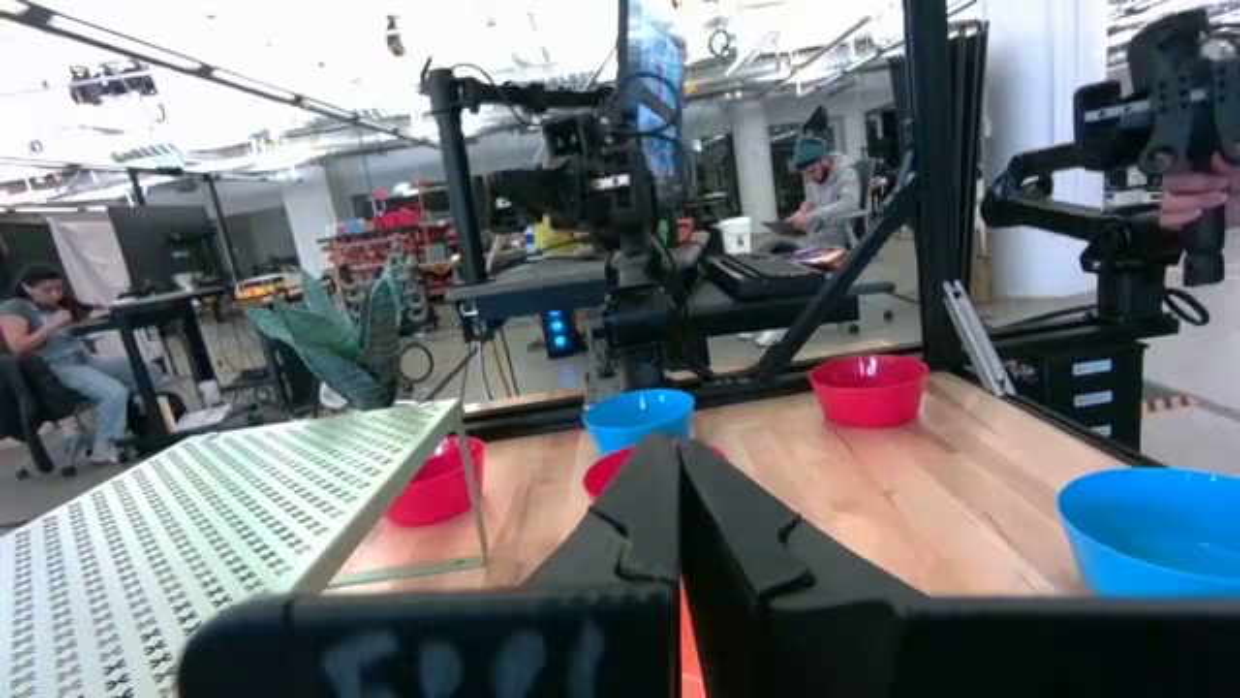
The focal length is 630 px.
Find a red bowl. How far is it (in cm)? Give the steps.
Pixel: (867, 400)
Edge pixels: (814, 391), (921, 391)
Apparent size = 921 − 814 = 107 px
Physical size ≈ 11.6 cm
Depth = focal length × physical size / apparent size = 630 × 11.6 / 107 = 68.3 cm
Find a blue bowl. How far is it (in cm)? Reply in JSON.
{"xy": [1151, 516], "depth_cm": 42.3}
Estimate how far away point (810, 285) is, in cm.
115.8
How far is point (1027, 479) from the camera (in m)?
0.554
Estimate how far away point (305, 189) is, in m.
4.610
